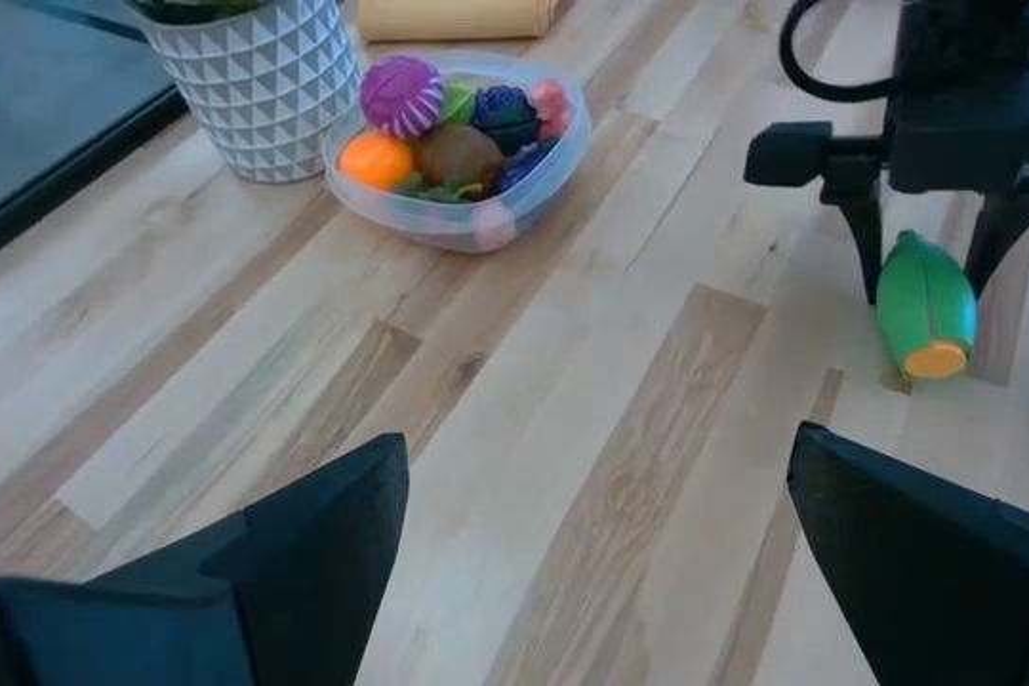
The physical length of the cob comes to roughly 0.077 metres.
